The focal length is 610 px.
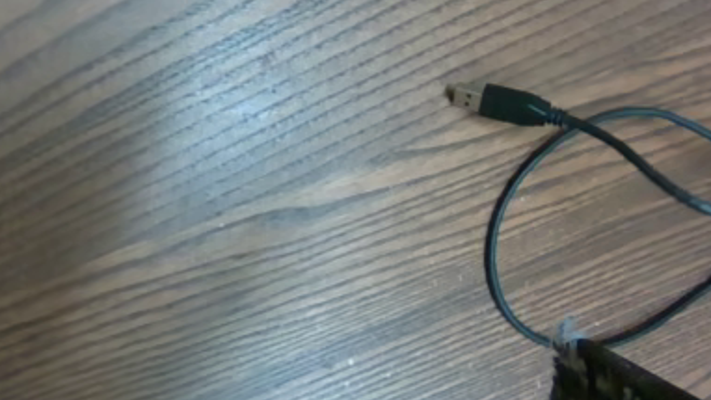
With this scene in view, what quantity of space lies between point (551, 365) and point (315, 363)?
0.397 ft

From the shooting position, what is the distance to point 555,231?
31.4 centimetres

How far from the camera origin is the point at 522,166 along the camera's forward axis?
304mm

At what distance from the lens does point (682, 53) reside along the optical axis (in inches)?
12.88

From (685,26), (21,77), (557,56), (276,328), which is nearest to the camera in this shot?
(21,77)

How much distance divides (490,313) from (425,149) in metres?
0.086

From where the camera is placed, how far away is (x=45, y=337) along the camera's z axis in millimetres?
241

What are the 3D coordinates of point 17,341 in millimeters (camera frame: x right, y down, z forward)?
(-139, 59, 237)

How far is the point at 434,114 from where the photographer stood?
28.7 cm

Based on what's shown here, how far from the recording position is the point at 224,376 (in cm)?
26.7

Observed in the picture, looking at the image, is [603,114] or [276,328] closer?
[276,328]

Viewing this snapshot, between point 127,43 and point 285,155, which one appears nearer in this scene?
point 127,43

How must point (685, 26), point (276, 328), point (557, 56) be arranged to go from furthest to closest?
point (685, 26)
point (557, 56)
point (276, 328)

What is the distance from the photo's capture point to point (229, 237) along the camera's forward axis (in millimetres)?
262

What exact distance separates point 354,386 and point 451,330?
5.3 cm

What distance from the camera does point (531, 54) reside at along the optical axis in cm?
30.0

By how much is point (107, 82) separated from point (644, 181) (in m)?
0.266

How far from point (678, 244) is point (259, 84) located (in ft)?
0.760

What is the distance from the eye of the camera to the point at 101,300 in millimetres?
247

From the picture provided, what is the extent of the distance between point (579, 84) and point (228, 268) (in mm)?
192

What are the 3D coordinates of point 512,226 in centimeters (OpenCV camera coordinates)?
(7.4, 1.2, 30.6)

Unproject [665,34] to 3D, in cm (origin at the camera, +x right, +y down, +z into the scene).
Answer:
(15.5, -8.4, 32.3)

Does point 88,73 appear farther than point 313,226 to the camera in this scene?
No
